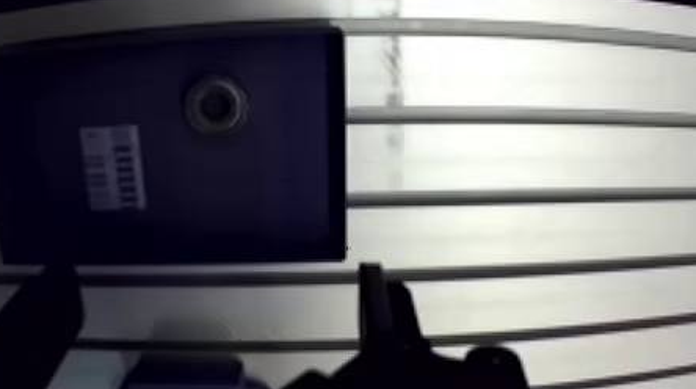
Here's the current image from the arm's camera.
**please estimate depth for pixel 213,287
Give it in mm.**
It's 366mm away.

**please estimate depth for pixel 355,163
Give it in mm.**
It's 344mm away.

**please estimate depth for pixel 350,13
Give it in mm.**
It's 316mm away.

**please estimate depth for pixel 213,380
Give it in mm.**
It's 368mm away.

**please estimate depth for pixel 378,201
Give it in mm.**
It's 357mm away.

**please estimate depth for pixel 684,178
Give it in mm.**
It's 357mm away.

